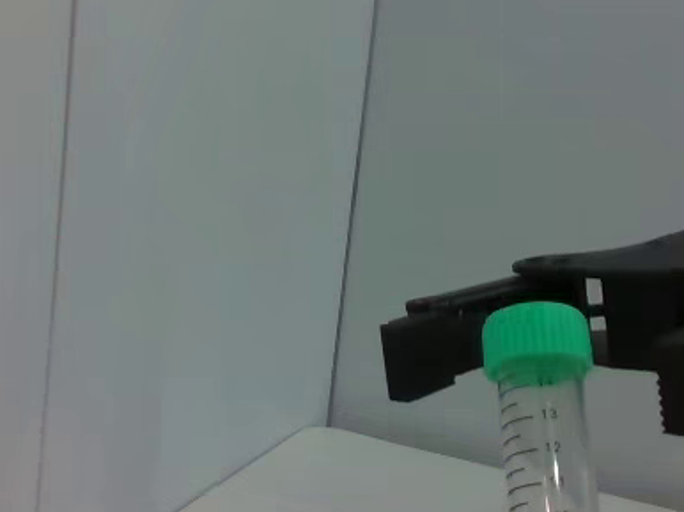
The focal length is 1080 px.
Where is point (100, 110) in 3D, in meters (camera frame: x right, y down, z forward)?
(-0.121, -0.073, 0.536)

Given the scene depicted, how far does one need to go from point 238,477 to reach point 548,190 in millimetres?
320

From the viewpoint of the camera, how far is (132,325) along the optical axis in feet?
1.97

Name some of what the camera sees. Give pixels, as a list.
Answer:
- cap [539, 342]

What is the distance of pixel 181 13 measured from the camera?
1.945 feet

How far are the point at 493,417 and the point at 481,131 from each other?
9.00 inches

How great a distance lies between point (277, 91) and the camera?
723 mm

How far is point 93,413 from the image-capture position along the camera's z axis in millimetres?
578

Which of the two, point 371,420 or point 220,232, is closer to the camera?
point 220,232

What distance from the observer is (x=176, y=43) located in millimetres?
594

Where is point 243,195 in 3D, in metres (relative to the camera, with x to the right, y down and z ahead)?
(-0.064, -0.039, 0.700)

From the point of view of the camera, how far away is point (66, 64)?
1.659 ft

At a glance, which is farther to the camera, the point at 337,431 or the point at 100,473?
the point at 337,431

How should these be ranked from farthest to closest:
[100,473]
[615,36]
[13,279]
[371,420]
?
[371,420]
[615,36]
[100,473]
[13,279]

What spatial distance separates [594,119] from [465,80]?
0.10 m

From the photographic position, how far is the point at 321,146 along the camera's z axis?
0.81 meters

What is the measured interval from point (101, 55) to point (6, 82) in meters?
0.07

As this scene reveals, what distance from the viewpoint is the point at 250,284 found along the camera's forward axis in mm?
734
